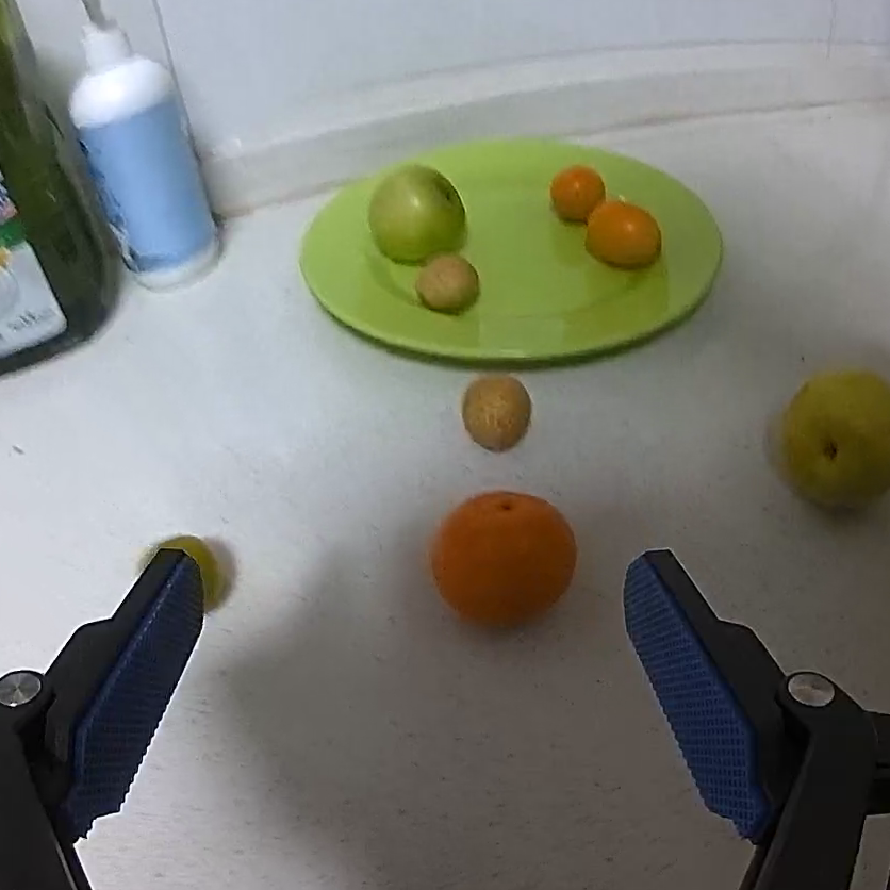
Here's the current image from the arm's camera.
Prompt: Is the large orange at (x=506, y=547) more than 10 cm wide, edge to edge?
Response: no

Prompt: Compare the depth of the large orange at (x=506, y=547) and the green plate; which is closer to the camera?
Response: the large orange

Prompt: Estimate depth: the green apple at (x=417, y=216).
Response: about 31.5 cm

